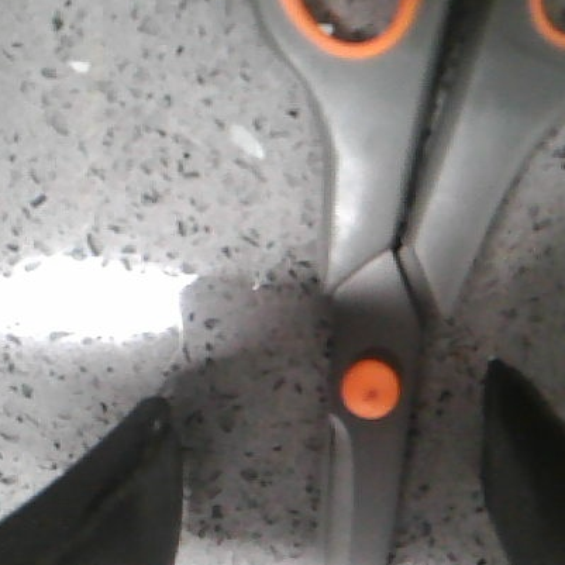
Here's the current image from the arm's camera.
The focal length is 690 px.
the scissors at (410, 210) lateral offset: right by 1.1 cm
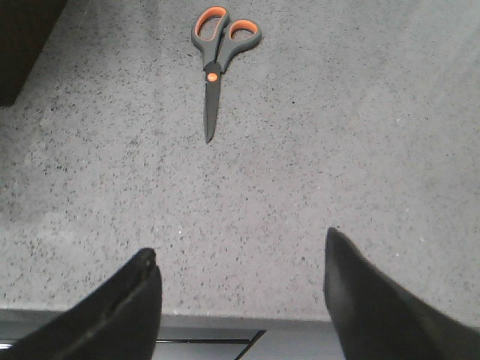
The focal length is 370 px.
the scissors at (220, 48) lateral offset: left by 2.4 cm
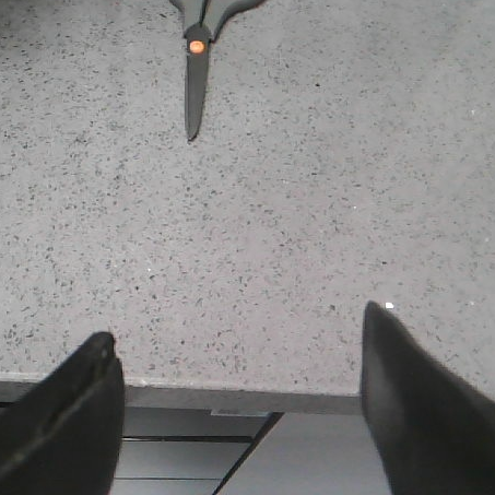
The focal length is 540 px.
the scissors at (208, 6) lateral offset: left by 2.6 cm
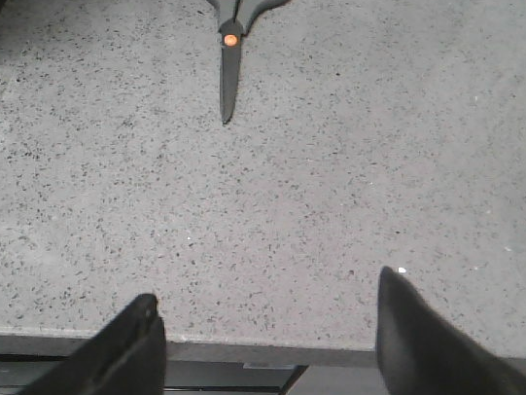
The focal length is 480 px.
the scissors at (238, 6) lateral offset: left by 2.7 cm
